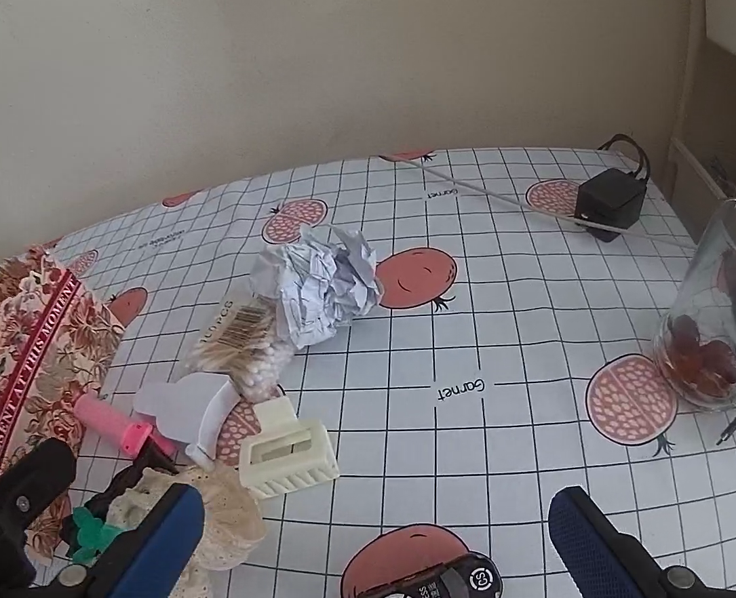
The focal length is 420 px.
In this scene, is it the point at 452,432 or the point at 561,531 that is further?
the point at 452,432

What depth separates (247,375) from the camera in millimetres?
256

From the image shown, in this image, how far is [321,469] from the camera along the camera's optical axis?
0.675 feet

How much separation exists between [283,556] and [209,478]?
0.064 m

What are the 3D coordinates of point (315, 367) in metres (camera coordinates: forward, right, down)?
(0.279, -0.036, 0.046)

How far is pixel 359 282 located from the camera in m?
0.256

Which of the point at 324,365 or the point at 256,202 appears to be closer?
the point at 324,365

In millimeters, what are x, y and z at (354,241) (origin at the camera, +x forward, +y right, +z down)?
(246, -8, -34)

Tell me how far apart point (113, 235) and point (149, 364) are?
278 mm

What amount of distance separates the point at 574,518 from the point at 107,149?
0.680 m

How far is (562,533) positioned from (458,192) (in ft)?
1.128

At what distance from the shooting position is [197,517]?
9.4 centimetres

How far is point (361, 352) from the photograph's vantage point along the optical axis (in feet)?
0.921

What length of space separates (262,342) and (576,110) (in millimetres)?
458

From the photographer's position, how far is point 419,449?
22.6 cm

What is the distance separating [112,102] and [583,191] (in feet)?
1.908

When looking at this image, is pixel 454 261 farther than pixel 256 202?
No

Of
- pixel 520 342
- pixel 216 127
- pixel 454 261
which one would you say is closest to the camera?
pixel 520 342

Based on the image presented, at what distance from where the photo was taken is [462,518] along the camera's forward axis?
194 millimetres

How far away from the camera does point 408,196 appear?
39.6 cm

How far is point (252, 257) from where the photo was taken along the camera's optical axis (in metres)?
0.372

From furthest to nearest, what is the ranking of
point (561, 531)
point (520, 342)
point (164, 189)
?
point (164, 189) > point (520, 342) > point (561, 531)

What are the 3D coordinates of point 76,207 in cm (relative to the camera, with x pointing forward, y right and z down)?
(59.0, -50.4, -18.1)
